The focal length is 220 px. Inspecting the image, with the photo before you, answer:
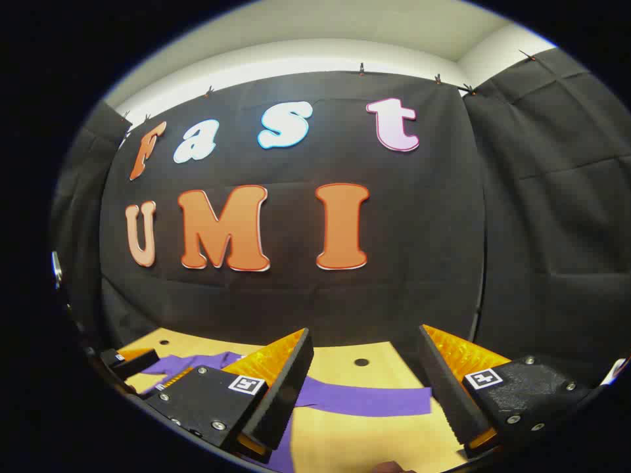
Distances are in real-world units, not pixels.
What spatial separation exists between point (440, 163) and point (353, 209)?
392mm

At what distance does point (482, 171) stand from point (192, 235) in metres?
1.151

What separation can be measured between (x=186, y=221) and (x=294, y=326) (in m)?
0.595

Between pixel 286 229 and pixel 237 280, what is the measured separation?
0.271 m

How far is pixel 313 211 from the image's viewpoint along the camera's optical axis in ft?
2.188

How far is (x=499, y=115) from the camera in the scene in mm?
445

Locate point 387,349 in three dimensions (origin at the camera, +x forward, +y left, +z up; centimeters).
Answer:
(64.8, -24.9, -48.6)

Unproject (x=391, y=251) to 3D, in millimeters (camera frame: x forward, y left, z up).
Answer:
(681, -258, -57)

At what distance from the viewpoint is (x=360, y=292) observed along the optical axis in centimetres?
70.1

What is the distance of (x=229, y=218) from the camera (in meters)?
0.671

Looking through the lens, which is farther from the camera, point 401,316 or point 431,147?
point 401,316

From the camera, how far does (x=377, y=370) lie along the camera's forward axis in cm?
51.5

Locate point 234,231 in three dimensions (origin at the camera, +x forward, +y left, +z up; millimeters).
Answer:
(675, 274, 20)

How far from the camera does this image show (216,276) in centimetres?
69.6

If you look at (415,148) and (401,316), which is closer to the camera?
(415,148)

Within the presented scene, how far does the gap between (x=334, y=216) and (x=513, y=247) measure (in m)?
0.668

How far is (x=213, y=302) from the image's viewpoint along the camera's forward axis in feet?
2.332

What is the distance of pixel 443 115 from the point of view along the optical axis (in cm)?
60.9

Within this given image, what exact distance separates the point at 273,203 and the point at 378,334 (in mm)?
676

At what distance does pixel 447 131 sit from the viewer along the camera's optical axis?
2.015ft
